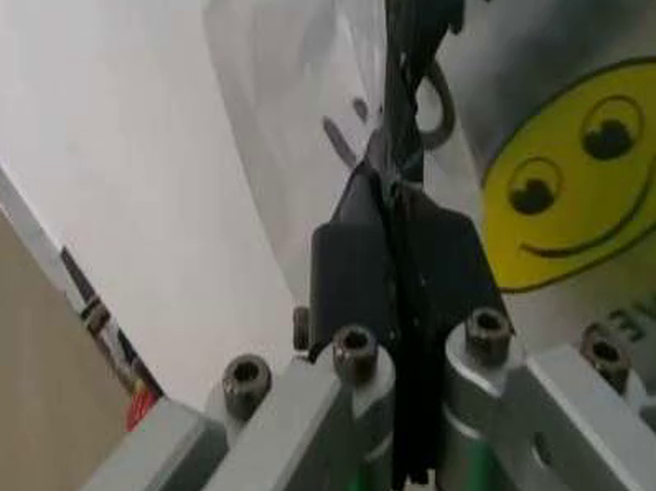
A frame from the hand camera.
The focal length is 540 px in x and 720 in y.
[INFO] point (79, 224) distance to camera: 77 cm.
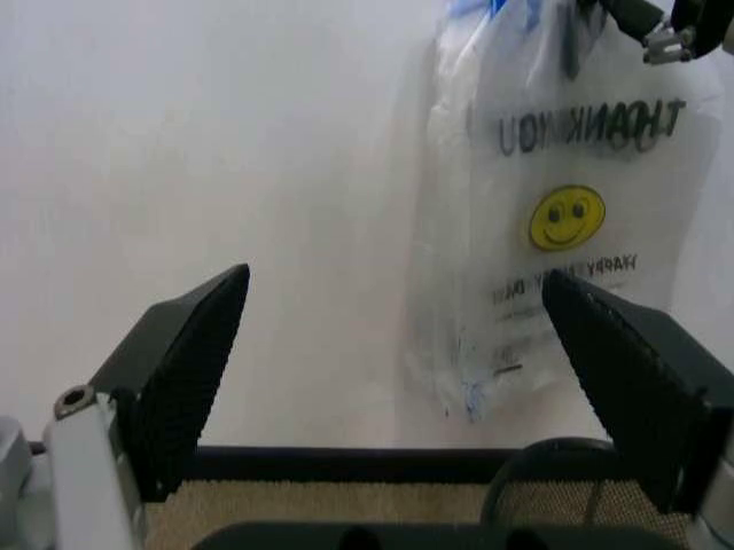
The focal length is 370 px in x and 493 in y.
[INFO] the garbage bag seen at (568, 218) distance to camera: 46 cm.
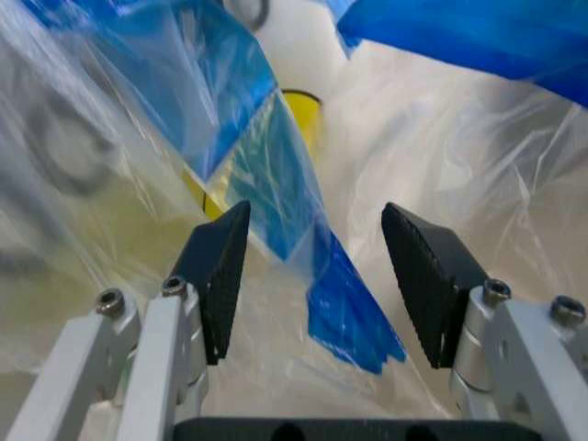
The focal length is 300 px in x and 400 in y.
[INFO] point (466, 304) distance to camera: 9 cm.
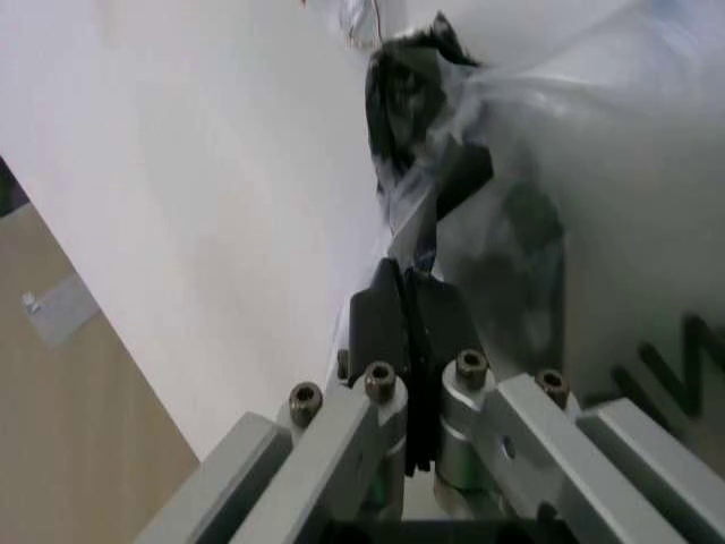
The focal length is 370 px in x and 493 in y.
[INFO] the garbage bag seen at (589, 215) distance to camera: 15 cm.
